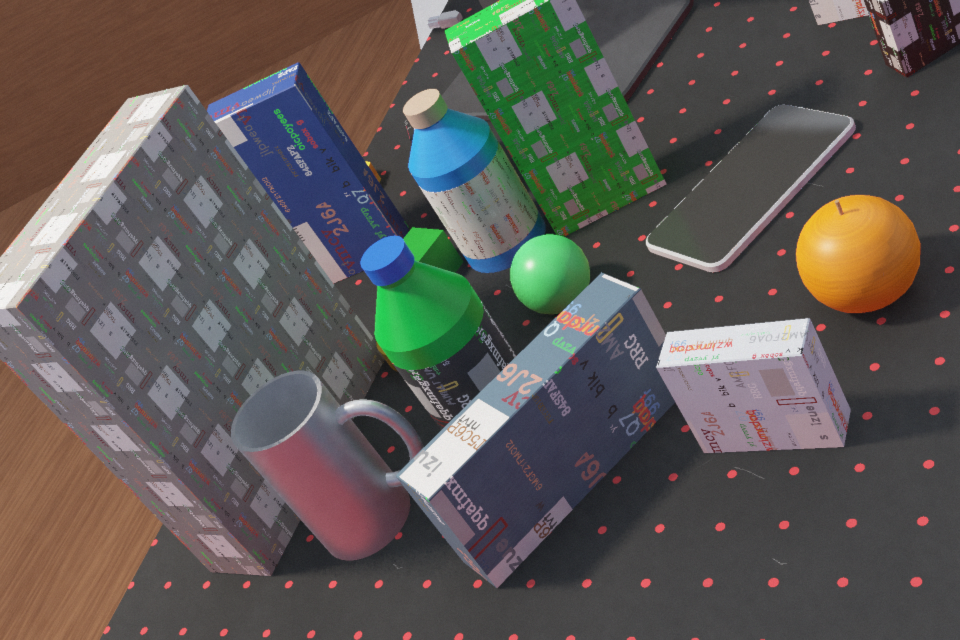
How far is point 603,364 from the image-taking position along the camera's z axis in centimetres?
78.6

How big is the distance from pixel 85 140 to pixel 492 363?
316.7 cm

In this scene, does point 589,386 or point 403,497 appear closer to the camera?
point 589,386

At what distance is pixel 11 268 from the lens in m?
0.779

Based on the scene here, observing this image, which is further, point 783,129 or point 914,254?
point 783,129

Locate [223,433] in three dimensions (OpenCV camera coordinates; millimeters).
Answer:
(-168, 74, 865)

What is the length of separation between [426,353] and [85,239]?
213mm

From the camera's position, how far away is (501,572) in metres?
0.788

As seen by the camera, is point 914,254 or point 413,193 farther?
point 413,193

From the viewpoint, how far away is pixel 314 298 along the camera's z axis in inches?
37.27

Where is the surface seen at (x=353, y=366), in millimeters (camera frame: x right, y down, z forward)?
(-94, 34, 978)

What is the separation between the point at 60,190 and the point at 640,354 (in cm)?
37.7

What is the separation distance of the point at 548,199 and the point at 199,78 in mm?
2859

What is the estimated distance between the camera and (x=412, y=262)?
0.792 meters

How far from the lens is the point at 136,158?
81.9 centimetres

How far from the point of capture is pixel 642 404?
0.814m

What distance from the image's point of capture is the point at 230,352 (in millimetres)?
874
